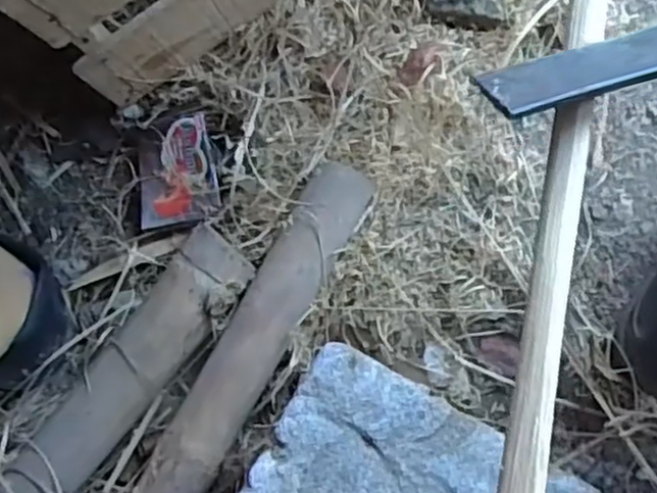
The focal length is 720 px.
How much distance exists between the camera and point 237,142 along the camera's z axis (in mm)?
531

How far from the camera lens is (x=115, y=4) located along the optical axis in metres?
0.44

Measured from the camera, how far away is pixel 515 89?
269 mm

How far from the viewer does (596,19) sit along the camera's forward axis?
0.29 m

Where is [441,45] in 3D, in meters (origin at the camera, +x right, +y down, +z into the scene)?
(0.081, -0.145, 0.519)

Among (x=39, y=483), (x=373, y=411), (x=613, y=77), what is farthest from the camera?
(x=39, y=483)

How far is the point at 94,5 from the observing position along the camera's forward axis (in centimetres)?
42.7

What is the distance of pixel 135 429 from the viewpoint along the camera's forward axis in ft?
1.74

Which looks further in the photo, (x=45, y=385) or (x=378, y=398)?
(x=45, y=385)

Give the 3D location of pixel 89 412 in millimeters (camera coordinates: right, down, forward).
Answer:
(-172, 120, 510)

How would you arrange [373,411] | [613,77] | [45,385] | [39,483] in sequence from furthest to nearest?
[45,385], [39,483], [373,411], [613,77]

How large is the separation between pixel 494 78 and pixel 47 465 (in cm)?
41.5

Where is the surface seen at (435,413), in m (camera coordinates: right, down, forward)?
(0.064, 0.100, 0.429)

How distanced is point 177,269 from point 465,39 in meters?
0.27

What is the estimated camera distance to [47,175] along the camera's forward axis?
1.936 ft

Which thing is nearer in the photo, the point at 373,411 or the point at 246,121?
the point at 373,411

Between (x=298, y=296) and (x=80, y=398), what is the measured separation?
0.17m

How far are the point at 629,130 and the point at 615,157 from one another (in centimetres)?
2.3

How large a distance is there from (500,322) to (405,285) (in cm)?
7.4

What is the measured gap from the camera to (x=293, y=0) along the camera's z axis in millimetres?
556

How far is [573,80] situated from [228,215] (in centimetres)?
32.3

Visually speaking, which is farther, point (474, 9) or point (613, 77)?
point (474, 9)

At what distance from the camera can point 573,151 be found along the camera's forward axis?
0.28 metres
